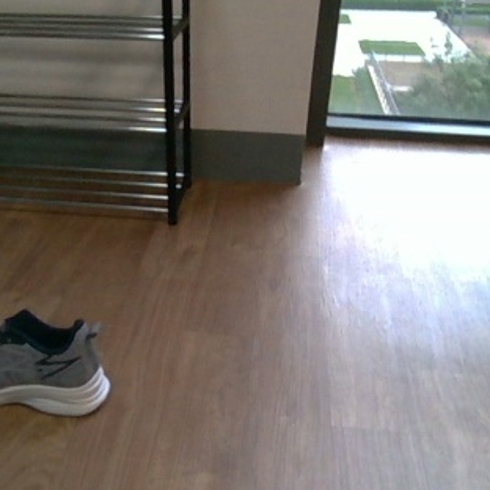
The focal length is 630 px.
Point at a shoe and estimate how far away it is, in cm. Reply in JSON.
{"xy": [38, 365], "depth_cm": 78.0}
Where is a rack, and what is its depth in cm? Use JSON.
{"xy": [132, 190], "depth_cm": 137.2}
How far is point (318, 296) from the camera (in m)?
1.05
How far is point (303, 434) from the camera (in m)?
0.79
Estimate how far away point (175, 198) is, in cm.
126.8
